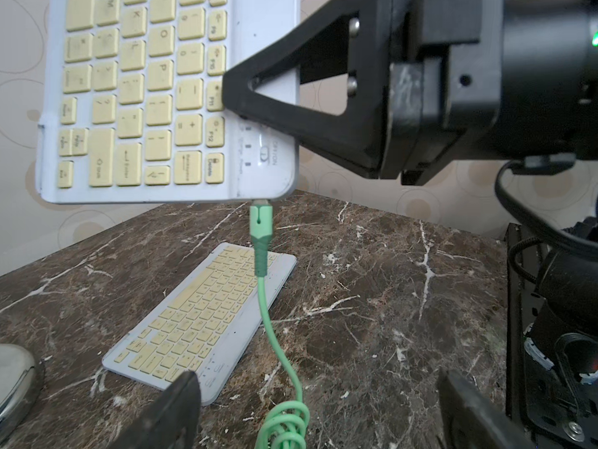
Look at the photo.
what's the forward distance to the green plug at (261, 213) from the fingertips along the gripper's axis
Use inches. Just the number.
2.2

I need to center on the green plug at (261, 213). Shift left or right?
left

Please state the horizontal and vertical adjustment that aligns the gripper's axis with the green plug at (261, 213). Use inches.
left: 1.0 and up: 1.3

